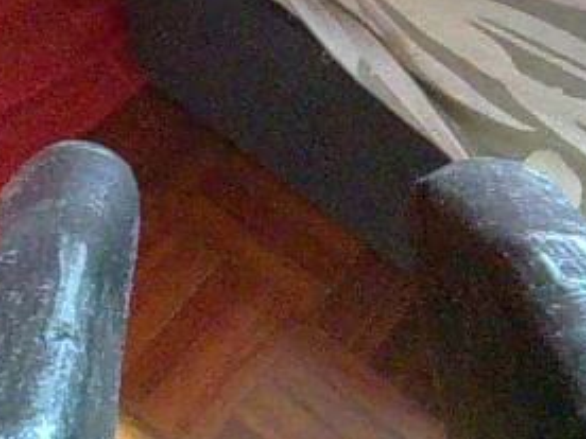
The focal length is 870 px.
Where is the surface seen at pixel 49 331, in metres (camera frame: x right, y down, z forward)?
(-0.018, 0.008, 0.063)

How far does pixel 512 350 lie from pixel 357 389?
1.798ft

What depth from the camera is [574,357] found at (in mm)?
66

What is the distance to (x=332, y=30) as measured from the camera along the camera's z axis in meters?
0.419

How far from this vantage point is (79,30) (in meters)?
0.569

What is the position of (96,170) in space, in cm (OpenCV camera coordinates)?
(-2.1, -0.5, 9.0)

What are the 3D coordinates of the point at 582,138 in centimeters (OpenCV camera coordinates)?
(11.6, -3.4, 35.9)

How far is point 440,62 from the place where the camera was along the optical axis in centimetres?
37.9

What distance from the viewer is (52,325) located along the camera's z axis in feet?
0.208

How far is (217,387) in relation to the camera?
1.995ft

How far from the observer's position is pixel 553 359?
68 millimetres

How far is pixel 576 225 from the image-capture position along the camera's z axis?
8.2cm

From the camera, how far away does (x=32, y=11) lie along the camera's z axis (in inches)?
20.72
